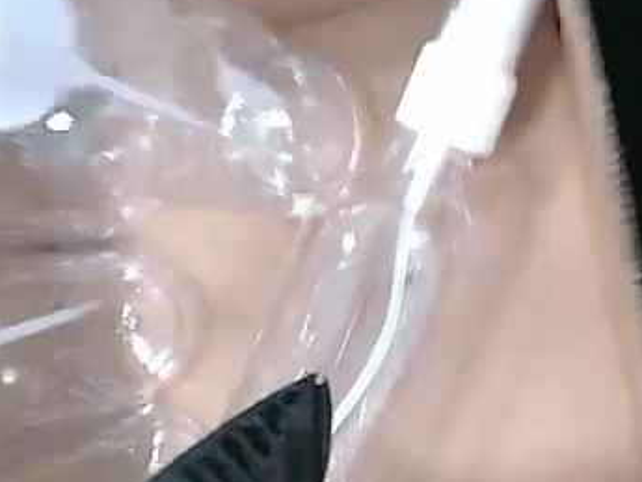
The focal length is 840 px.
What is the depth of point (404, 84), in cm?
21.1
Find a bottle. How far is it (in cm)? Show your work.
Position in the image: (347, 322)
Edge pixels: (304, 242), (437, 290)
Apparent size = sqrt((437 - 304)^2 + (290 - 242)^2) = 141 px
Real size ≈ 3.7 cm
Distance from the camera = focal length * real size / apparent size = 840 * 3.7 / 141 = 22.0 cm
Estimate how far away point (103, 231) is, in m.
0.230
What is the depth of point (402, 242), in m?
0.203
